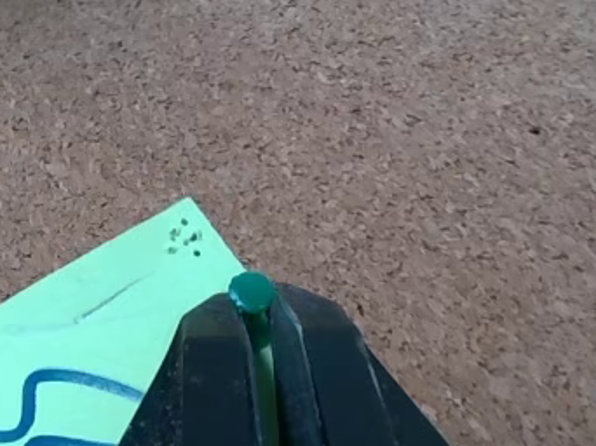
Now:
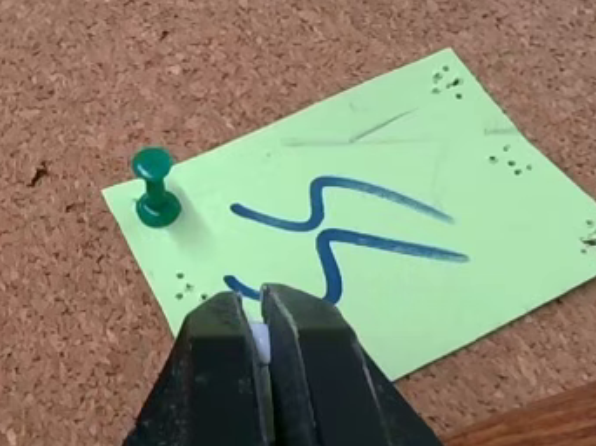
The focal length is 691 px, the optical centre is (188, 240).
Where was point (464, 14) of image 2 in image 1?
[224, 147]
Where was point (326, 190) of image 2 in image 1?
[41, 387]
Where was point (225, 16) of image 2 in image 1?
out of view
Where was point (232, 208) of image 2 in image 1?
out of view
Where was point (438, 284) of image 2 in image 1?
out of view
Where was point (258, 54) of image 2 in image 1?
out of view
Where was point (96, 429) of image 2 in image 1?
out of view
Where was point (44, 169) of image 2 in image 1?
out of view
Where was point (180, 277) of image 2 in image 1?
out of view
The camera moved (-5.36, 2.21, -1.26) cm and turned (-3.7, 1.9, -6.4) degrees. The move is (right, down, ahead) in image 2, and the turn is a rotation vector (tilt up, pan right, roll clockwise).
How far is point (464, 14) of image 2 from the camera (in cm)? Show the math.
Match in image 1: (224, 147)
Lens distortion: small
Without the rotation = (224, 147) rotated by (3.7, -1.9, 6.4) degrees = (214, 105)
Disparity in x = 214 - 464 = -250 px
Pixels from centre = 214 - 188 = 26 px
Depth = (focal length * move right - pixels from centre * move ahead) / disparity = (691 * (-5.36) - 26 * (-1.26)) / (-250) = (-3703.76 - (-32.76)) / (-250) = -3671 / (-250) = 14.7 cm
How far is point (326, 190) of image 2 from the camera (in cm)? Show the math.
Match in image 1: (41, 387)
Lens distortion: small
Without the rotation = (41, 387) rotated by (3.7, -1.9, 6.4) degrees = (6, 324)
Disparity in x = 6 - 326 = -320 px
Pixels from centre = 6 - 188 = -182 px
Depth = (focal length * move right - pixels from centre * move ahead) / disparity = (691 * (-5.36) - (-182) * (-1.26)) / (-320) = (-3703.76 - 229.32) / (-320) = -3933.08 / (-320) = 12.3 cm
